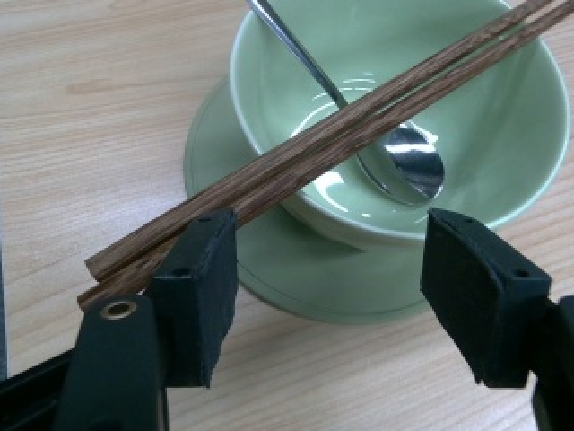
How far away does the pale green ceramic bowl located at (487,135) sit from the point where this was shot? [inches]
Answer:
6.6 in
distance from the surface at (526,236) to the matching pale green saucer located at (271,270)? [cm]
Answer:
12.9 cm
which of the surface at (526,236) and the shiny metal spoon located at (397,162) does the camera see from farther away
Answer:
the surface at (526,236)
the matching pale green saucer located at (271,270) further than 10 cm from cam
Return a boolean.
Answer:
true
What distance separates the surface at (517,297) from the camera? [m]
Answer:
0.068 m
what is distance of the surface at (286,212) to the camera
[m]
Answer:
0.183 m
